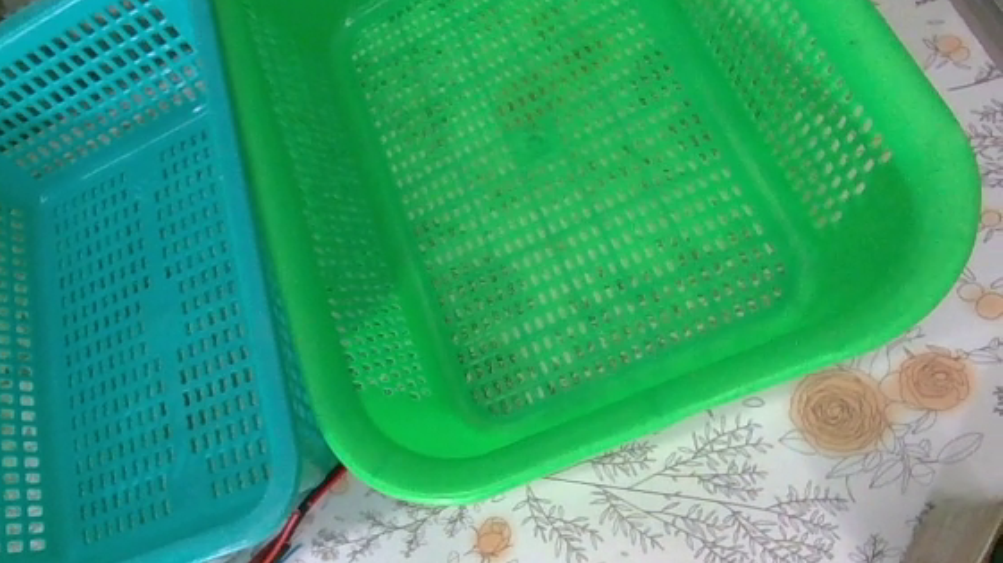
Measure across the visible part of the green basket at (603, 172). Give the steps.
Actual span ≈ 26.9 cm
Edge pixels: (263, 230), (900, 45)
Apparent span = √((900 − 263)² + (230 − 45)²) = 663 px
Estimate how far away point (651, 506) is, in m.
0.34
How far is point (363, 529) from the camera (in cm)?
38.1
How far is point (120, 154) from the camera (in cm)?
50.6
